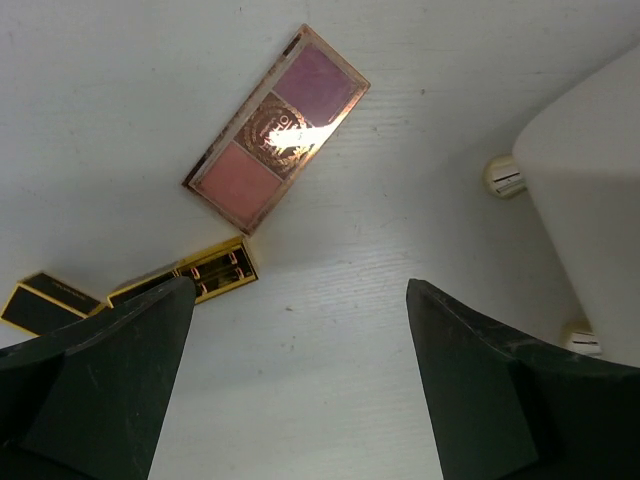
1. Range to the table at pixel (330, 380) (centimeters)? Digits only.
24.5
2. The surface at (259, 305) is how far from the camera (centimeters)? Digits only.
22.9
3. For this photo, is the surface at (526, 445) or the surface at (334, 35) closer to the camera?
surface at (526, 445)
